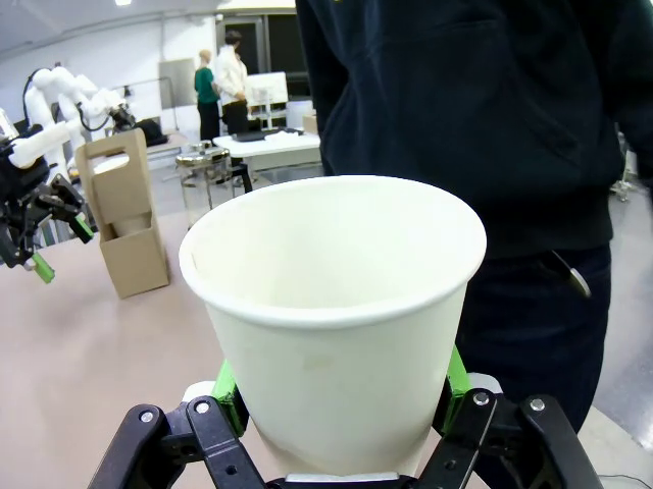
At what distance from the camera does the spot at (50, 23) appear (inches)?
136.1 in
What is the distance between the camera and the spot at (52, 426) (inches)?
10.8 in
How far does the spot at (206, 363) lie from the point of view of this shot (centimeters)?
37.0 cm
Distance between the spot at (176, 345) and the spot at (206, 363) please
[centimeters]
5.4 cm
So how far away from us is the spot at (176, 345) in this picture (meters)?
0.397 m
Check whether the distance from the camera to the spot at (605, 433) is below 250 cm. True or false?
true
